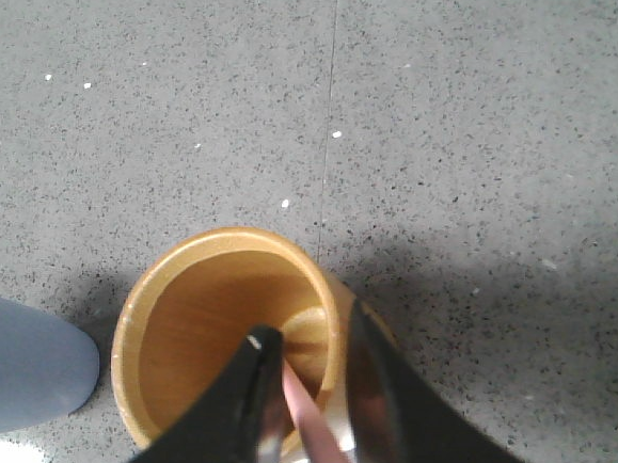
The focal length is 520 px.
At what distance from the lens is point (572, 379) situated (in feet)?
0.829

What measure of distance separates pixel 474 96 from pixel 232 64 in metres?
0.173

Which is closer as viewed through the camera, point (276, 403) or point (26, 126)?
point (276, 403)

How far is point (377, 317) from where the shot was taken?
0.904 ft

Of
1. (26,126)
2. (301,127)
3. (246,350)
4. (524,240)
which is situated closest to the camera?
(246,350)

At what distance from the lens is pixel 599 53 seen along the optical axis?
29.6 cm

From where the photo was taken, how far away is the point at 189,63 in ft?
1.290

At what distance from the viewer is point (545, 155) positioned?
0.288 metres

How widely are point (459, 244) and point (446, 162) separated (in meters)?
0.050

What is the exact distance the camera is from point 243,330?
0.258m

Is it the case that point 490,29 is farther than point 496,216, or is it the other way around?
point 490,29

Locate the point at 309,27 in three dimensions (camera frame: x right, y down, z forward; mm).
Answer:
(0, -144, 367)

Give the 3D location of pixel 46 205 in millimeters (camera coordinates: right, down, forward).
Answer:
(-198, -20, 396)

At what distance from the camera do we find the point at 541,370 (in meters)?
0.258

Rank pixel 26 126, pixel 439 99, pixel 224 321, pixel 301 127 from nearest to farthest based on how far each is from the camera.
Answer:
pixel 224 321
pixel 439 99
pixel 301 127
pixel 26 126

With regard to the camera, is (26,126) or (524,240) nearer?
(524,240)

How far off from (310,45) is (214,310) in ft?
0.710

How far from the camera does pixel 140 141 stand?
385 mm

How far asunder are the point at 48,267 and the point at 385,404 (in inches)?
14.07

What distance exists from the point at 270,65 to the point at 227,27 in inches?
2.20

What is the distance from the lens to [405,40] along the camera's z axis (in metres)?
0.339

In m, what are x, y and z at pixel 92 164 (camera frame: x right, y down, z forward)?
(-0.163, -0.050, 0.393)

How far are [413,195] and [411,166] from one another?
0.061ft
